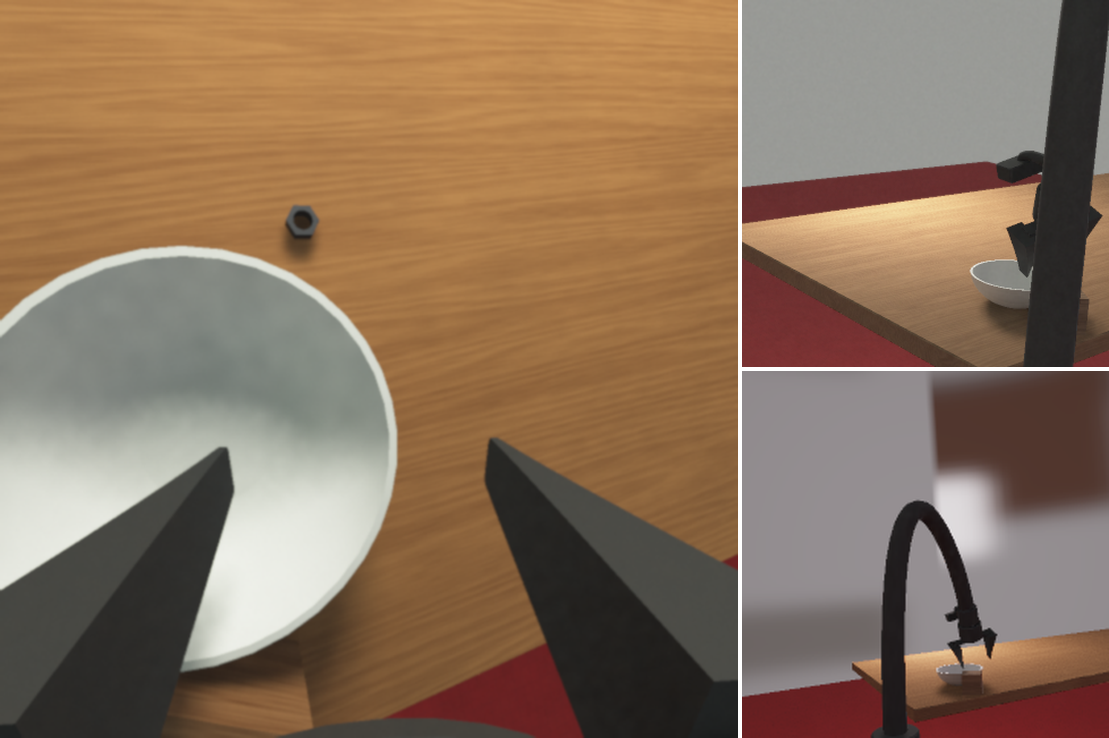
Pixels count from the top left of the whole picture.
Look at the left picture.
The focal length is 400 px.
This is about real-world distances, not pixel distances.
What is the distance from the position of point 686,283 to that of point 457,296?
15.8cm

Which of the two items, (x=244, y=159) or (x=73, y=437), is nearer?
(x=73, y=437)

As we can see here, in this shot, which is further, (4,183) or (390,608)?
(390,608)

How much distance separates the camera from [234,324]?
164 millimetres

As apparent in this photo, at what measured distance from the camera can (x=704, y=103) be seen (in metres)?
0.255

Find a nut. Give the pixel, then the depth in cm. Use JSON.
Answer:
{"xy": [301, 212], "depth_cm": 18.0}

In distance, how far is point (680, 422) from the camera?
0.807 ft

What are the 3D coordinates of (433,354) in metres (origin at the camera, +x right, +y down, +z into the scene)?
(0.032, -0.007, 0.201)

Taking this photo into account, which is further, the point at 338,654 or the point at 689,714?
the point at 338,654

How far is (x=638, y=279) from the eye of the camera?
0.238m

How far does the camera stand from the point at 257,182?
0.179m

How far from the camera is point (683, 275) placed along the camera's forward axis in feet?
0.814

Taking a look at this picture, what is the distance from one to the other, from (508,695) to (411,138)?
1.618 meters

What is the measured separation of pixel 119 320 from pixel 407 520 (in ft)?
0.493

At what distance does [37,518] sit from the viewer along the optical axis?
13.6 centimetres

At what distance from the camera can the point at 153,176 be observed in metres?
0.167

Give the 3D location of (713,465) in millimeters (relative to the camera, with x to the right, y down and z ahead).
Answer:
(216, 60, 253)

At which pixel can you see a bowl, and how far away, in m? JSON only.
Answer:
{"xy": [179, 391], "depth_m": 0.165}

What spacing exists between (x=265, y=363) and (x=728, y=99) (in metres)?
0.337
